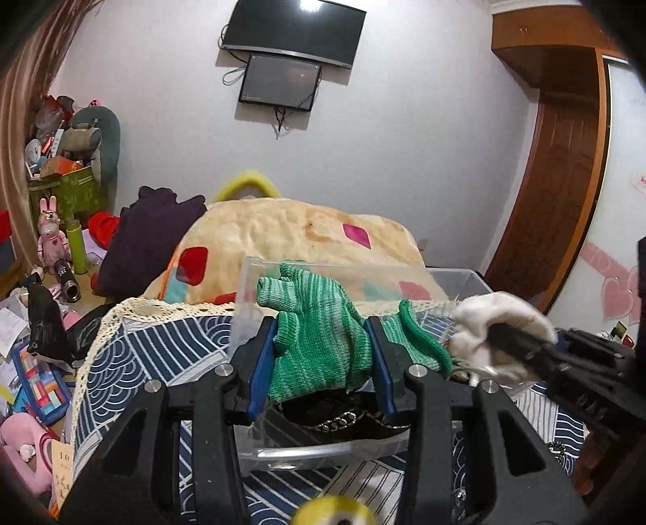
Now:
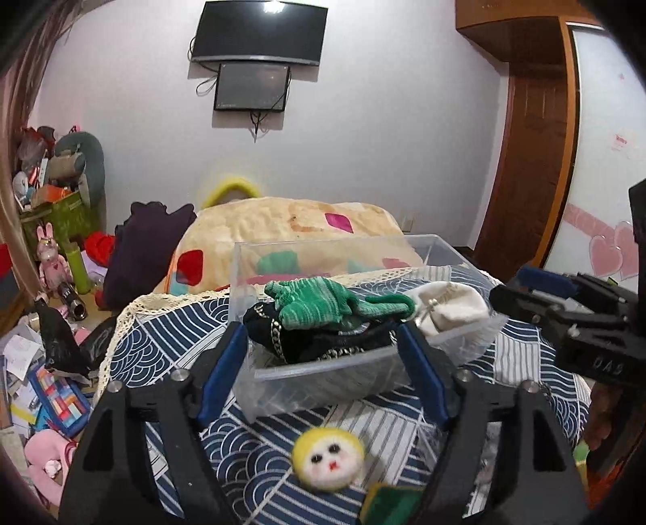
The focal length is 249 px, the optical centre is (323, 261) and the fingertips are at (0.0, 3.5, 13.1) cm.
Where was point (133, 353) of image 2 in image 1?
[113, 368]
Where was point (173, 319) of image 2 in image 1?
[161, 334]
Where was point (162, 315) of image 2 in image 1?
[150, 327]
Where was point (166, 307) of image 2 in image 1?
[158, 315]
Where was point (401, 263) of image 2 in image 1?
[420, 290]
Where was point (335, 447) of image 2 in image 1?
[346, 522]
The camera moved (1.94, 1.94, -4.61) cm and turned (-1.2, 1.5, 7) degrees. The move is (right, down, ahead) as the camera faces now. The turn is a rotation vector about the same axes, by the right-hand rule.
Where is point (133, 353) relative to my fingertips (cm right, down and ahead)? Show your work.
In image 1: (113, 368)
Lens distortion: too large to triangulate
Estimated depth ≈ 19.3 cm
Right of the camera ≈ -20.2 cm
Down from the camera ≈ 9.8 cm
From the fingertips = (right, down, depth) - fingertips = (-20.2, 9.8, 19.3) - (0.0, 3.5, 13.1) = (-20.2, 6.3, 6.2) cm
Between the fingers? no
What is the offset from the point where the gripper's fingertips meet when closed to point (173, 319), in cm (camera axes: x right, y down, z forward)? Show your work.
In image 1: (161, 334)
Lens distortion: too large to triangulate
Estimated depth ≈ 24.0 cm
Right of the camera ≈ -17.1 cm
Down from the camera ≈ 6.6 cm
From the fingertips = (right, down, depth) - fingertips = (-17.1, 6.6, 24.0) - (0.0, 3.5, 13.1) = (-17.1, 3.1, 10.9) cm
Between the fingers? no
